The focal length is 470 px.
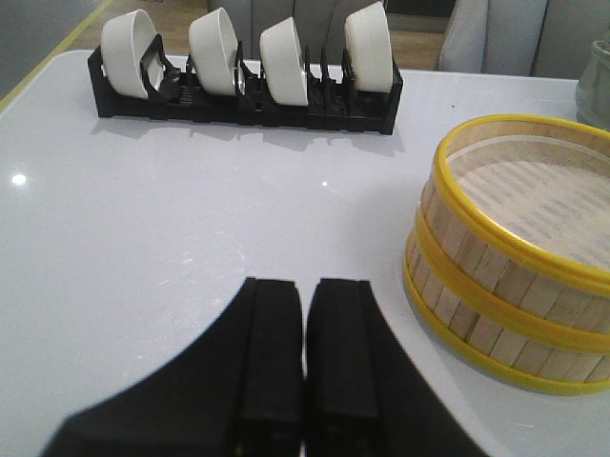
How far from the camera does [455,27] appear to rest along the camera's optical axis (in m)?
0.918

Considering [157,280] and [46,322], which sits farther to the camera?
[157,280]

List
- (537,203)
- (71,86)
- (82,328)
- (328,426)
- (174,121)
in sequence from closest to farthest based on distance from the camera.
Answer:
(328,426)
(82,328)
(537,203)
(174,121)
(71,86)

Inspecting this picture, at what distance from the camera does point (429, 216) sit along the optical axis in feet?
1.276

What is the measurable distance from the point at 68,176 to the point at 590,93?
0.717 m

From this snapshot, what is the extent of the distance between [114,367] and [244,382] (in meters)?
0.323

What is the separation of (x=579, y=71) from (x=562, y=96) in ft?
0.785

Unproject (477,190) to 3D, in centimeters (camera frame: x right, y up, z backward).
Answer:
(15.0, 1.5, -41.2)

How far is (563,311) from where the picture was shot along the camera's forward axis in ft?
1.032

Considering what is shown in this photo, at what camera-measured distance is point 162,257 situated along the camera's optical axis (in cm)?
44.4

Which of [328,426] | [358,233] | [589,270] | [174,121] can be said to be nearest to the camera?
[328,426]

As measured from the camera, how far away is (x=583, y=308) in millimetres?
308

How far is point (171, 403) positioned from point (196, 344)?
17 mm

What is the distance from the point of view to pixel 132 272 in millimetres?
427

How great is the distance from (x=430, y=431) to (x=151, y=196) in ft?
1.599

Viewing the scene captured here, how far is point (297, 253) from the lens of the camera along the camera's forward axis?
1.525 feet

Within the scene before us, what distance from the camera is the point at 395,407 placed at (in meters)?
0.073

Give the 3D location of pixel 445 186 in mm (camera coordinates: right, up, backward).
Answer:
(106, 16, -356)

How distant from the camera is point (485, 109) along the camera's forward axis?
2.452 ft

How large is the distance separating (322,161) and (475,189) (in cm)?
22.9

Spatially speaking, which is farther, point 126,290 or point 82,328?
point 126,290

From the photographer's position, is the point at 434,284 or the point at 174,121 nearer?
the point at 434,284

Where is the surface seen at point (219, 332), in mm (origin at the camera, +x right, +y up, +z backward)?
(-16, -24, -89)
